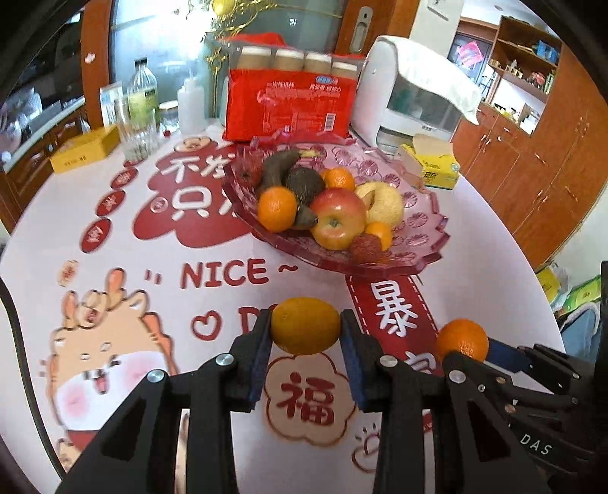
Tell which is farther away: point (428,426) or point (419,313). point (419,313)
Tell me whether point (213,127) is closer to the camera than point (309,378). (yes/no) no
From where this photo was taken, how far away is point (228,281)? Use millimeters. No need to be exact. roughly 225 mm
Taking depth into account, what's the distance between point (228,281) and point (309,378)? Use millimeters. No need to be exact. roughly 120 mm
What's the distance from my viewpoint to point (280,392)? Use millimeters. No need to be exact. roughly 170 mm
